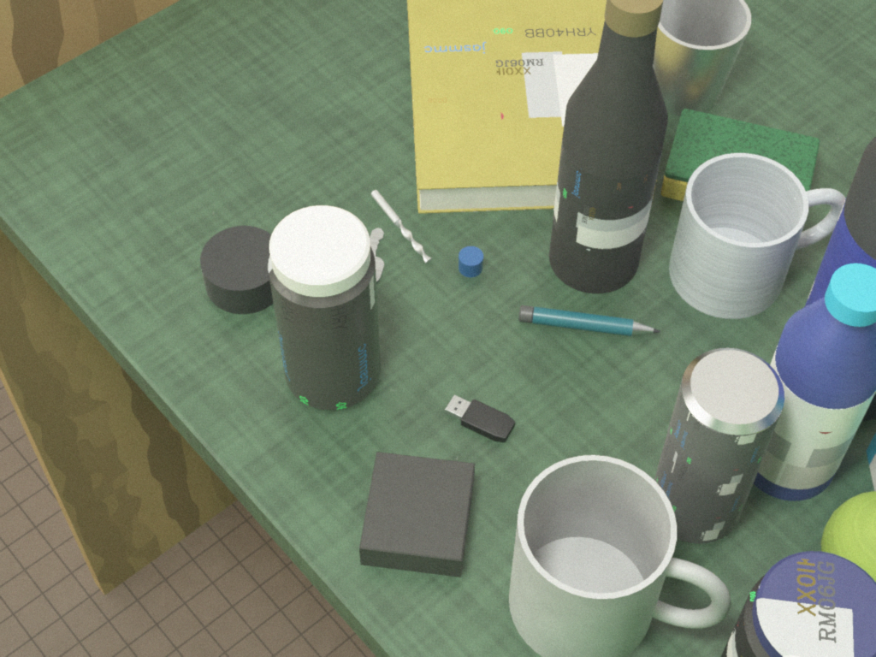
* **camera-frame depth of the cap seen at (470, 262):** 92.5 cm
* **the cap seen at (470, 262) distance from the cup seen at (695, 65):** 20.8 cm
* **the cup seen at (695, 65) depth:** 96.3 cm
